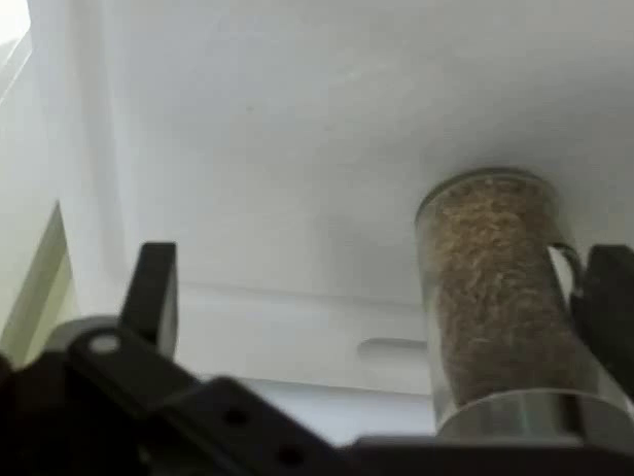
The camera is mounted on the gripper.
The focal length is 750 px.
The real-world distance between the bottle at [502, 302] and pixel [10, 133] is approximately 50.7 cm.
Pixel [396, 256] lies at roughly 25.4 cm from the camera.
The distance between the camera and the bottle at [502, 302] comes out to 18.9 cm.
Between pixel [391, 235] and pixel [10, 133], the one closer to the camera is pixel [391, 235].
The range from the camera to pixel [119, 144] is 22.4 cm.
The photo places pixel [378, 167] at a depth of 22.7 cm.
